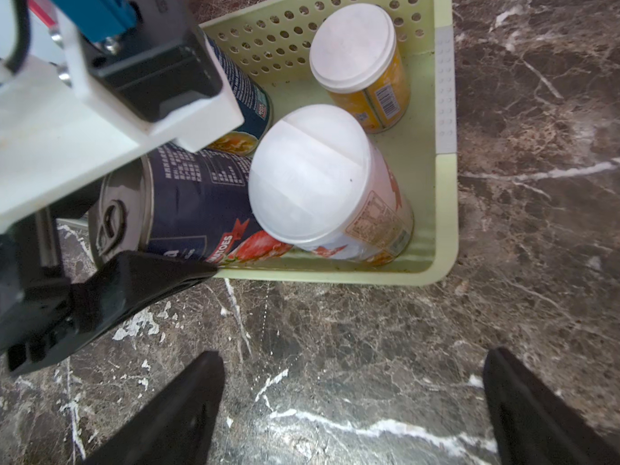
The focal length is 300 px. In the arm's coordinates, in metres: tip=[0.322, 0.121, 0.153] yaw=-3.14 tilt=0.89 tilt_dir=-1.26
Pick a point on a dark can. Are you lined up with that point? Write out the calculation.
Dark can: at (193, 202)
Where the gripper would land if lowered straight down: (420, 343)
Error right in the image ≈ -0.089 m
Error up in the image ≈ 0.065 m
Image right, in the arm's axes = (cos(yaw), sin(yaw)) = (cos(-3.14), sin(-3.14)) = (-1.000, -0.002)
Image up, in the arm's axes = (-sin(yaw), cos(yaw)) = (0.002, -1.000)
Move = error right · image right + error up · image up = -0.089 · (-1.000, -0.002) + 0.065 · (0.002, -1.000) = (0.089, -0.065) m
Goal = tip + move = (0.322, 0.121) + (0.089, -0.065) = (0.411, 0.056) m
Distance to move = √(0.089² + (-0.065)²) = 0.110 m
Lined up (within 0.02 m)? 0.110 ≥ 0.02, so no
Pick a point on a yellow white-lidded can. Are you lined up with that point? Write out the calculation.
Yellow white-lidded can: at (356, 48)
Where the gripper would land if lowered straight down: (420, 343)
Error right in the image ≈ -0.019 m
Error up in the image ≈ 0.182 m
Image right, in the arm's axes = (cos(yaw), sin(yaw)) = (cos(-3.14), sin(-3.14)) = (-1.000, -0.002)
Image up, in the arm's axes = (-sin(yaw), cos(yaw)) = (0.002, -1.000)
Move = error right · image right + error up · image up = -0.019 · (-1.000, -0.002) + 0.182 · (0.002, -1.000) = (0.019, -0.182) m
Goal = tip + move = (0.322, 0.121) + (0.019, -0.182) = (0.341, -0.061) m
Distance to move = √(0.019² + (-0.182)²) = 0.183 m
Lined up (within 0.02 m)? 0.183 ≥ 0.02, so no
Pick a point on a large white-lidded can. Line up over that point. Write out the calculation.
Large white-lidded can: at (309, 174)
Where the gripper would land if lowered straight down: (420, 343)
Error right in the image ≈ -0.028 m
Error up in the image ≈ 0.074 m
Image right, in the arm's axes = (cos(yaw), sin(yaw)) = (cos(-3.14), sin(-3.14)) = (-1.000, -0.002)
Image up, in the arm's axes = (-sin(yaw), cos(yaw)) = (0.002, -1.000)
Move = error right · image right + error up · image up = -0.028 · (-1.000, -0.002) + 0.074 · (0.002, -1.000) = (0.028, -0.074) m
Goal = tip + move = (0.322, 0.121) + (0.028, -0.074) = (0.350, 0.047) m
Distance to move = √(0.028² + (-0.074)²) = 0.079 m
Lined up to begin with (within 0.02 m)? 0.079 ≥ 0.02, so no
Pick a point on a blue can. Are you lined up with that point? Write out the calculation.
Blue can: at (243, 85)
Where the gripper would land if lowered straight down: (420, 343)
Error right in the image ≈ -0.142 m
Error up in the image ≈ 0.207 m
Image right, in the arm's axes = (cos(yaw), sin(yaw)) = (cos(-3.14), sin(-3.14)) = (-1.000, -0.002)
Image up, in the arm's axes = (-sin(yaw), cos(yaw)) = (0.002, -1.000)
Move = error right · image right + error up · image up = -0.142 · (-1.000, -0.002) + 0.207 · (0.002, -1.000) = (0.142, -0.207) m
Goal = tip + move = (0.322, 0.121) + (0.142, -0.207) = (0.464, -0.086) m
Distance to move = √(0.142² + (-0.207)²) = 0.251 m
Lined up (within 0.02 m)? 0.251 ≥ 0.02, so no
